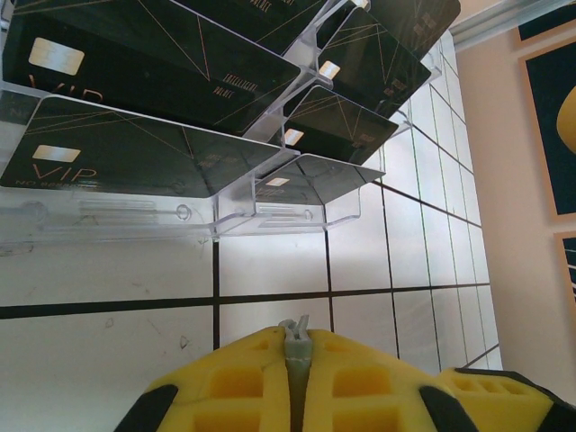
Which is the more distant of the point at (515, 212) and the point at (460, 57)?
Answer: The point at (460, 57).
Work out how far the point at (49, 102) is from the point at (515, 212).
Answer: 0.742 m.
How far away from the viewer does the point at (49, 102) sit?
Answer: 0.085 m.
Not the pixel distance, the real one: how far is the point at (366, 202) from the point at (535, 133)?
Answer: 0.537 m.
Measured from the camera, is the point at (235, 127) farther than the point at (535, 133)? (Y/N)
Answer: N.
How far apart are the point at (235, 127) and the point at (139, 268) in real space, point to point?
Answer: 0.072 m.
